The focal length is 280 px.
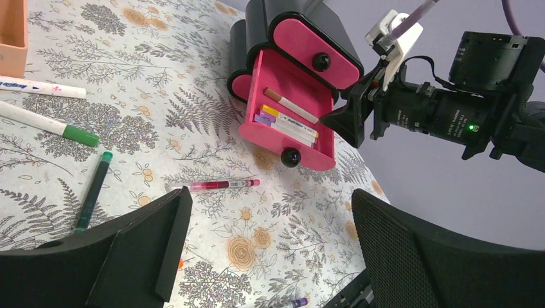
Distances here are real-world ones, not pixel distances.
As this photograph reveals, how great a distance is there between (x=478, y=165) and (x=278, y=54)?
1.757 ft

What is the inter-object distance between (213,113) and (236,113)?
0.050 metres

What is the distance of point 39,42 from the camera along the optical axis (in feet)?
1.037

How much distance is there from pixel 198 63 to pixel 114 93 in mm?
185

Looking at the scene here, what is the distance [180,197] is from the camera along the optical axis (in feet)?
0.430

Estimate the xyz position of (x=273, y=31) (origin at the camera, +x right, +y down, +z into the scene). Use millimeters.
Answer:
(-1, -189, 415)

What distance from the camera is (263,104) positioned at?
0.430m

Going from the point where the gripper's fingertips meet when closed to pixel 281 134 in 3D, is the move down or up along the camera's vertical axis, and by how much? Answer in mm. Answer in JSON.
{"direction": "up", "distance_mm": 50}

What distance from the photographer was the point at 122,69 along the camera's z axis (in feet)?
1.225

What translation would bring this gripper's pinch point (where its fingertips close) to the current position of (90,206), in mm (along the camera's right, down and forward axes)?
(-164, 27, 100)

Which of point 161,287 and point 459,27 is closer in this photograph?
point 161,287

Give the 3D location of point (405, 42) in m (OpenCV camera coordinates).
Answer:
(0.144, -0.125, 0.298)

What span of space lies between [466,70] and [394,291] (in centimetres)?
28.3

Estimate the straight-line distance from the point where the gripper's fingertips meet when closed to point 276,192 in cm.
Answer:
29.2

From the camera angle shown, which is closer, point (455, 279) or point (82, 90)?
point (455, 279)

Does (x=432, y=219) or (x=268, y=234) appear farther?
(x=432, y=219)

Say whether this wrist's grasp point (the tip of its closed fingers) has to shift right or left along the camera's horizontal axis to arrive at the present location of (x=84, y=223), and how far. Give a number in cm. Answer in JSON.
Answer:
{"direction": "left", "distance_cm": 16.3}

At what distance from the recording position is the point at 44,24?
334mm

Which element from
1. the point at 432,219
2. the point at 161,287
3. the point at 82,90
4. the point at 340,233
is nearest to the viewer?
the point at 161,287

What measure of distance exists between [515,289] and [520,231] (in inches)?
29.64

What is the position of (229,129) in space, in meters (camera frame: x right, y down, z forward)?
(-0.072, -0.044, 0.449)

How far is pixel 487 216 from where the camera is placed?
635 mm

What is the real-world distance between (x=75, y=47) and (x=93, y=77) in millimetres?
49

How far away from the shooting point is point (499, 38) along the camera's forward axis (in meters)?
0.265

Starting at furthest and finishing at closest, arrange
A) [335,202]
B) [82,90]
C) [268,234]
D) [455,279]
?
[335,202], [268,234], [82,90], [455,279]

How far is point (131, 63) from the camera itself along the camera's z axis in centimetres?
39.0

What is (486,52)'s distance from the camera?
271 millimetres
